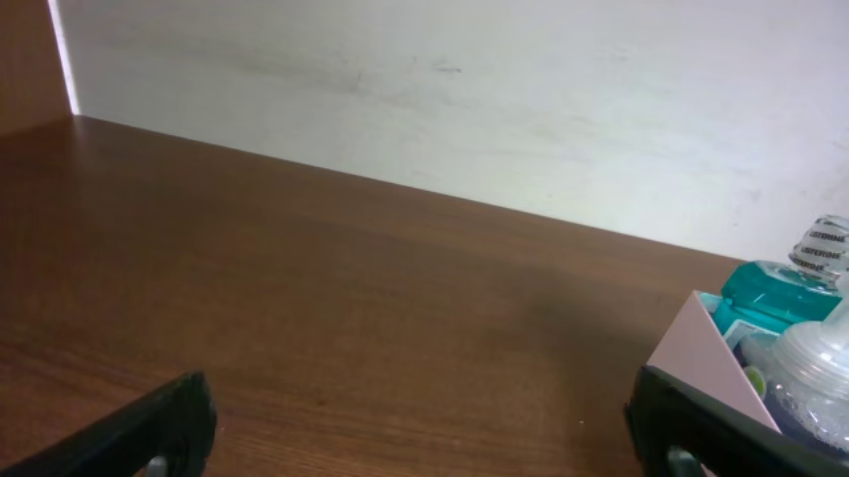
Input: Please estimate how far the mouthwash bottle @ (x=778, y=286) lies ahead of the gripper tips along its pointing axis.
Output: 169 millimeters
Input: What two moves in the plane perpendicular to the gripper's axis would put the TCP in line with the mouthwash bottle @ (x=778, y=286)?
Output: right 233 millimeters, then down 80 millimeters
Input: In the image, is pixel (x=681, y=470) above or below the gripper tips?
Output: below
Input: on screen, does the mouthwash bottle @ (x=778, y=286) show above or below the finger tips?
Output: above
